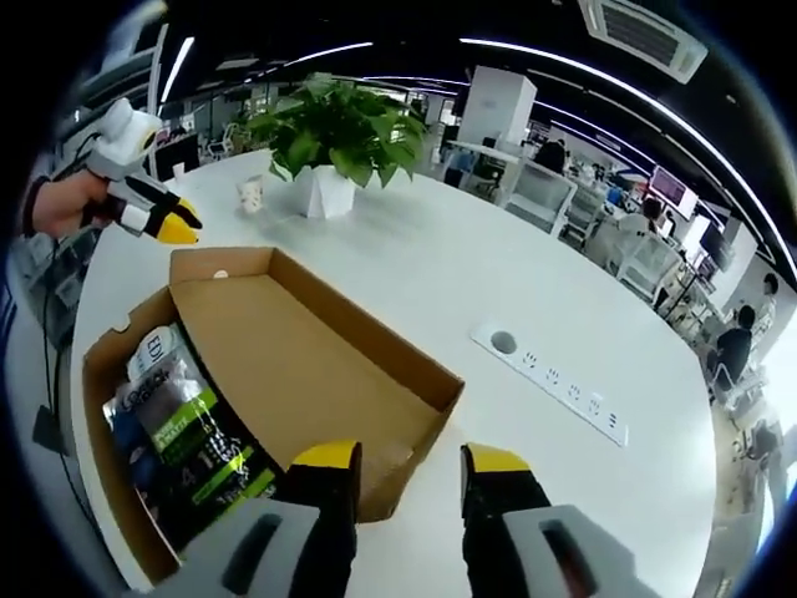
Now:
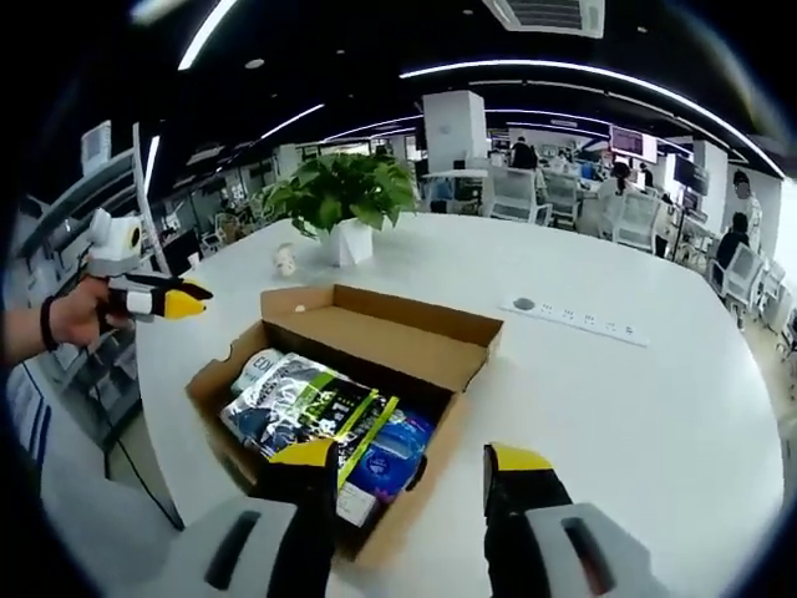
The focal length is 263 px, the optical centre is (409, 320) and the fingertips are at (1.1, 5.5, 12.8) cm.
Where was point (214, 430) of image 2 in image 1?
[95, 425]
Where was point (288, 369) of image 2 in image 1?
[169, 373]
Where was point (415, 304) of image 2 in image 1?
[361, 317]
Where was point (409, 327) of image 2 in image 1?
[345, 341]
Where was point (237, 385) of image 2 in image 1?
[129, 367]
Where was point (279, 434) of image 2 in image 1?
[143, 465]
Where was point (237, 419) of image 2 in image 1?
[113, 423]
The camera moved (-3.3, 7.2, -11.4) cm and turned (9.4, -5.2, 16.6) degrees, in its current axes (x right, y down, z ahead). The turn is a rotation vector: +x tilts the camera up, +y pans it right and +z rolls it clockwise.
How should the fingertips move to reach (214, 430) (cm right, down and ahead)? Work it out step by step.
Match in image 1: (95, 425)
Lens distortion: too large to triangulate
Depth ≈ 20.2 cm
Right of the camera ≈ -20.4 cm
Down from the camera ≈ 11.5 cm
Offset = (right, down, depth) - fingertips = (-20.4, 11.5, 20.2) - (1.1, 5.5, 12.8) = (-21.5, 6.0, 7.4) cm
Between the fingers? no
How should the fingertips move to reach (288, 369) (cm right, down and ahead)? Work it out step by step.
Match in image 1: (169, 373)
Lens distortion: too large to triangulate
Depth ≈ 27.4 cm
Right of the camera ≈ -13.8 cm
Down from the camera ≈ 5.6 cm
Offset = (right, down, depth) - fingertips = (-13.8, 5.6, 27.4) - (1.1, 5.5, 12.8) = (-14.9, 0.1, 14.6) cm
Between the fingers? no
